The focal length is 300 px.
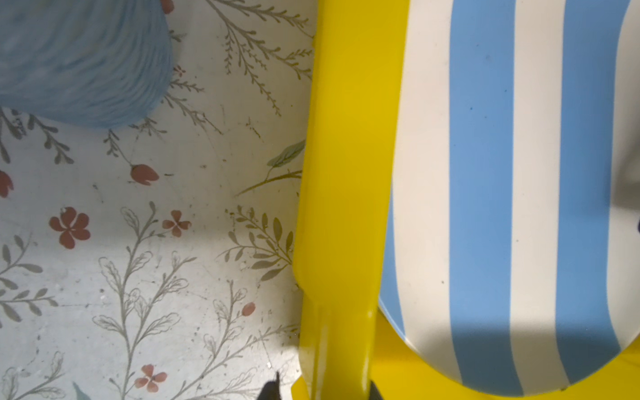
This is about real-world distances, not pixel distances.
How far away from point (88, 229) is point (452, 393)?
0.632ft

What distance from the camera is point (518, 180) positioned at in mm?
150

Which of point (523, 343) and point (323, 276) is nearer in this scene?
point (323, 276)

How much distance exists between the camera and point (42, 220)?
0.447 ft

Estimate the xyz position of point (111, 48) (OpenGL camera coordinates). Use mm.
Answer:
(-57, 38, -85)

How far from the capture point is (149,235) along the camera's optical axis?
147mm

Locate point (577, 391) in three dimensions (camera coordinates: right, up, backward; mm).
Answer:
(144, -100, -162)

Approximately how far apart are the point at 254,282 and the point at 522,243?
13.8cm

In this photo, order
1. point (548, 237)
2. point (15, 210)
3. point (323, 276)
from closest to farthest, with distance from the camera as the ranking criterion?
point (323, 276) < point (15, 210) < point (548, 237)

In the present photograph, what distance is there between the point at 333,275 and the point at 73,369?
0.153m

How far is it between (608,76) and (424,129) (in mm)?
104

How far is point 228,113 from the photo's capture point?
156mm

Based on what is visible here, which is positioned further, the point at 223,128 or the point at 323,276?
the point at 223,128

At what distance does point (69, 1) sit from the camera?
6.3cm

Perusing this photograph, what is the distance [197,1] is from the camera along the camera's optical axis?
152 millimetres

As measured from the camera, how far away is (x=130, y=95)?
11.5 cm

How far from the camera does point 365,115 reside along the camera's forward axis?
7.0cm

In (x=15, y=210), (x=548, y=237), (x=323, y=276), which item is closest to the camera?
(x=323, y=276)

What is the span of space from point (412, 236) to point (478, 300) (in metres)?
0.047

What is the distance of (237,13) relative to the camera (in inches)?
6.16

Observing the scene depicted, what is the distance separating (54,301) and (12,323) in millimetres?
19

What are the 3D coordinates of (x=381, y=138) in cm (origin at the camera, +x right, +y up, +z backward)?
(1.4, 1.3, -7.1)
